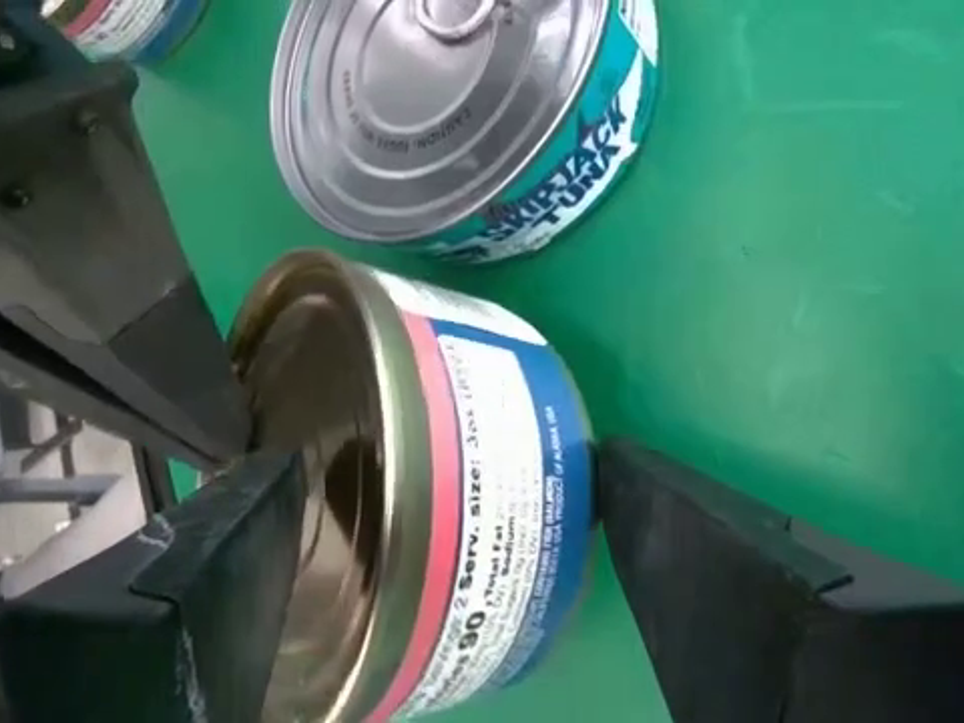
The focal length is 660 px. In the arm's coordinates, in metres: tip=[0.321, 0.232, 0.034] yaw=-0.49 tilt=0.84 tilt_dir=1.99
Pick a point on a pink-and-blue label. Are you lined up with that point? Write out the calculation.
Pink-and-blue label: at (446, 483)
Going straight down, the gripper lands at: (464, 468)
Gap right in the picture ≈ 0.004 m
Gap up in the picture ≈ -0.001 m
Picture right, in the arm's axes = (cos(yaw), sin(yaw)) = (cos(-0.49), sin(-0.49)) = (0.882, -0.471)
Picture up, in the arm's axes = (-sin(yaw), cos(yaw)) = (0.471, 0.882)
Move = gap right × picture right + gap up × picture up = 0.004 × (0.882, -0.471) + (-0.001) × (0.471, 0.882) = (0.003, -0.003) m
New position = tip + move = (0.321, 0.232) + (0.003, -0.003) = (0.324, 0.229) m
Distance to move = √(0.003² + (-0.003)²) = 0.004 m
Lined up (within 0.02 m)? 0.004 < 0.02, so yes
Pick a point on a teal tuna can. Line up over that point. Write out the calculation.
Teal tuna can: at (464, 121)
Going straight down, the gripper lands at: (464, 468)
Gap right in the picture ≈ -0.004 m
Gap up in the picture ≈ 0.065 m
Picture right, in the arm's axes = (cos(yaw), sin(yaw)) = (cos(-0.49), sin(-0.49)) = (0.882, -0.471)
Picture up, in the arm's axes = (-sin(yaw), cos(yaw)) = (0.471, 0.882)
Move = gap right × picture right + gap up × picture up = -0.004 × (0.882, -0.471) + 0.065 × (0.471, 0.882) = (0.027, 0.059) m
New position = tip + move = (0.321, 0.232) + (0.027, 0.059) = (0.348, 0.291) m
Distance to move = √(0.027² + 0.059²) = 0.065 m
Lined up to begin with (within 0.02 m)? 0.065 ≥ 0.02, so no
